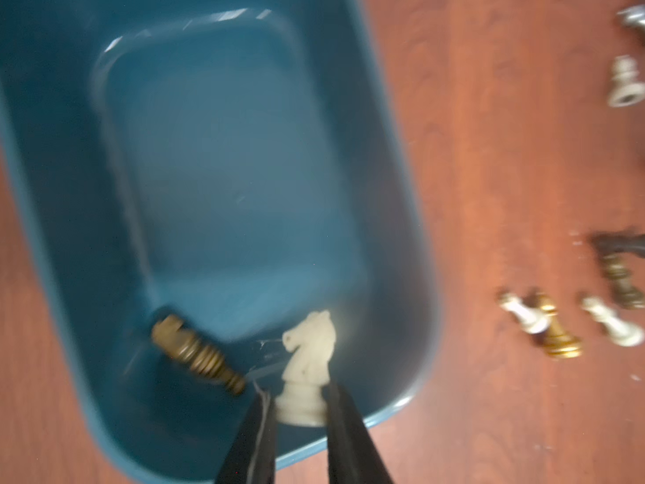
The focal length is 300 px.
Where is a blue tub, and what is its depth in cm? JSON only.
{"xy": [199, 144], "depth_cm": 19.0}
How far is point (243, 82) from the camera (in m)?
0.194
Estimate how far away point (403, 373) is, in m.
0.147
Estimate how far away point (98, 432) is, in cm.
12.1
